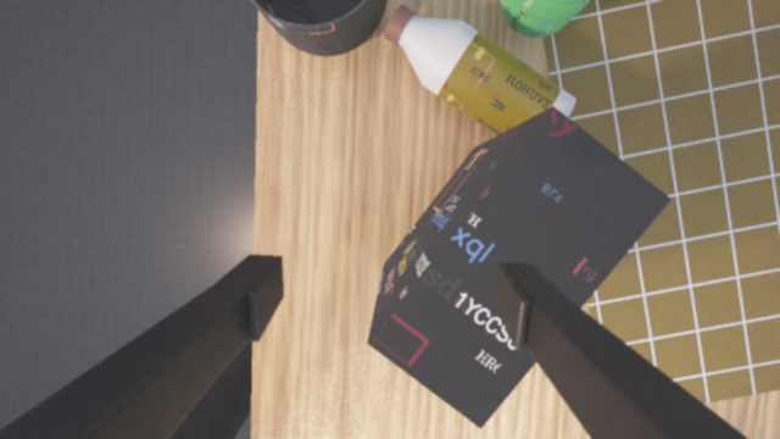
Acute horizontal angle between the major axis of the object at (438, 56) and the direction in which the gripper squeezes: 32 degrees
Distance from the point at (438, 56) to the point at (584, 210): 19.1 cm
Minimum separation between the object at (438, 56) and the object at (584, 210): 1.5 cm
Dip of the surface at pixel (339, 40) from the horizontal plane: 89 degrees
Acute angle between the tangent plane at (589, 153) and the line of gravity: 90 degrees
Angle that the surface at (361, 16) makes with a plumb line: 0 degrees
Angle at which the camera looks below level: 85 degrees
